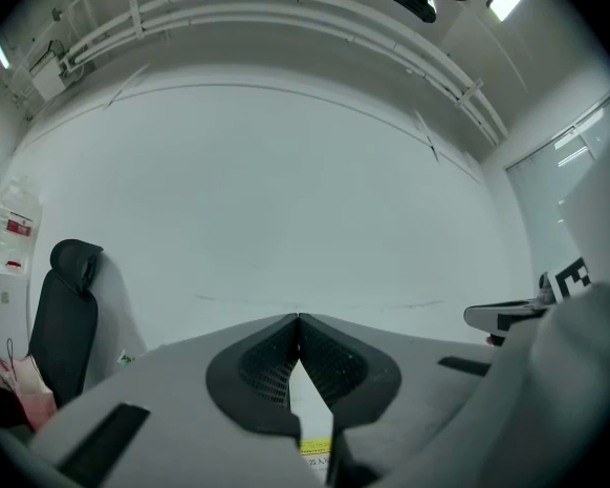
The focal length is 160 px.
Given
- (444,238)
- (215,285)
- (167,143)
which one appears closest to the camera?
(215,285)

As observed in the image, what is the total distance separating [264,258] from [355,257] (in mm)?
308

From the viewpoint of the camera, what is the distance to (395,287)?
0.553m

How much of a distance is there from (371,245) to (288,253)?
311 millimetres

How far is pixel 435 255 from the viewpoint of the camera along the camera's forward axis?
0.651m

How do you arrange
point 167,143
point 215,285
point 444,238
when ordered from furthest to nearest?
point 444,238
point 167,143
point 215,285

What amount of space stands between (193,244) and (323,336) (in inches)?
19.39

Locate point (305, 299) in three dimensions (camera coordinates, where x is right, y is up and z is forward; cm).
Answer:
(0.2, -16.9, 46.7)

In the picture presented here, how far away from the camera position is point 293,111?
66.1 centimetres

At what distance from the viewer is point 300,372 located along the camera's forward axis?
40.8 cm

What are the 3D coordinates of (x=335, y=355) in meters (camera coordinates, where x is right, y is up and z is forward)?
(0.017, -0.058, 0.073)

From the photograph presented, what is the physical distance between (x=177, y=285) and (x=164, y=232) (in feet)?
0.595

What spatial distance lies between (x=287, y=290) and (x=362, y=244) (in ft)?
1.015

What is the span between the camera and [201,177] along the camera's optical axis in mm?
474

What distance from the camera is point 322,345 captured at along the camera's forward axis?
0.084 metres

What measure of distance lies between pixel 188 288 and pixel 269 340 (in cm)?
45.6

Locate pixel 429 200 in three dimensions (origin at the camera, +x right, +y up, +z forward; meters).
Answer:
(0.692, 0.231, 0.738)

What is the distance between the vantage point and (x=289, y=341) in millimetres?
99

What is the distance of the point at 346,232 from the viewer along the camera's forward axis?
0.556m

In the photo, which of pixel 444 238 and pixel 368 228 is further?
pixel 444 238

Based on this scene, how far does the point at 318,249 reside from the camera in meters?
0.515

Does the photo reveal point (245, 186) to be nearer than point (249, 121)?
Yes

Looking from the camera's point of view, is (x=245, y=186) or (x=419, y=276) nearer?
(x=245, y=186)
